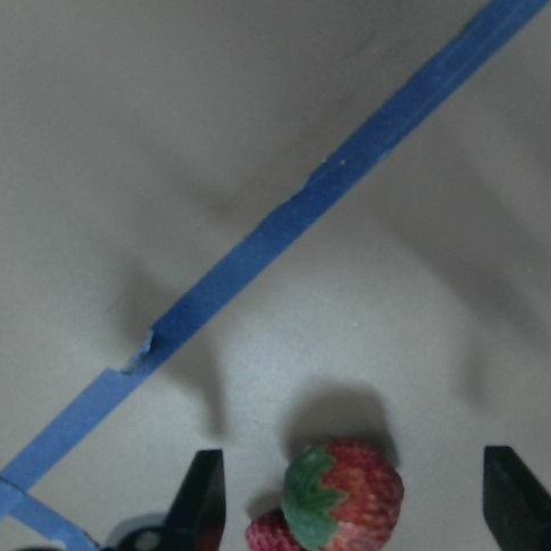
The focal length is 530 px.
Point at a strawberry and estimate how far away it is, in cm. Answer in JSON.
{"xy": [344, 493], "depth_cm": 14.0}
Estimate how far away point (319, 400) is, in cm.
15.7
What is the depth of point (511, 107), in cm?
13.3
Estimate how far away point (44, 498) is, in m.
0.158
